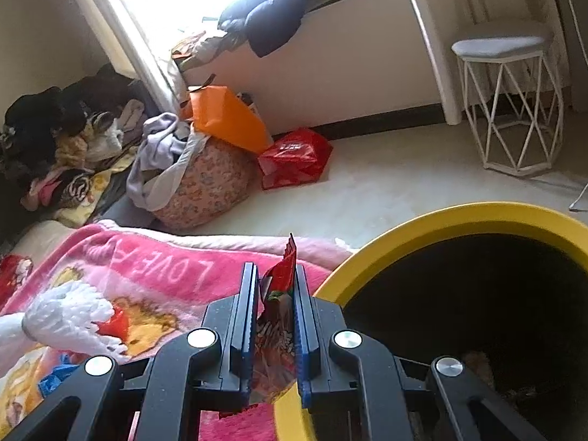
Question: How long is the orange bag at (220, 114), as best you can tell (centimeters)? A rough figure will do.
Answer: Probably 40 cm.

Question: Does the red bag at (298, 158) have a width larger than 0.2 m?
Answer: yes

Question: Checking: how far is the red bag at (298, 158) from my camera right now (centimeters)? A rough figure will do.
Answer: Approximately 148 cm.

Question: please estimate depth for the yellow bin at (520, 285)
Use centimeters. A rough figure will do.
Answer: 23 cm from the camera.

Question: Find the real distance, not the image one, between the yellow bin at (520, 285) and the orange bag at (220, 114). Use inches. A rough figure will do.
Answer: About 56 in apart.

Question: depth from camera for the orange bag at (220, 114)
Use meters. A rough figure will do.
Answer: 1.50 m or so.

